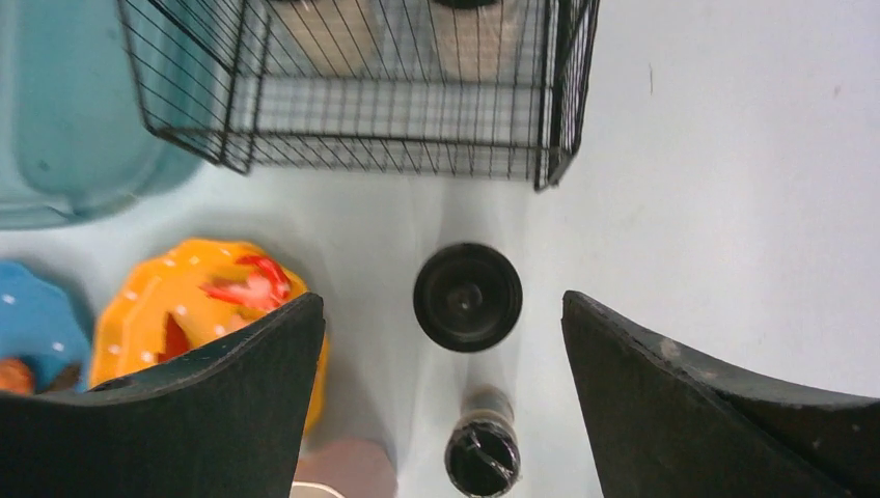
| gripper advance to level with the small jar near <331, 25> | 8.7 inches |
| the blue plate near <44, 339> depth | 14.7 inches |
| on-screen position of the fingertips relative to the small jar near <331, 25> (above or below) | below |
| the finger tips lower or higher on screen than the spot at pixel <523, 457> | higher |
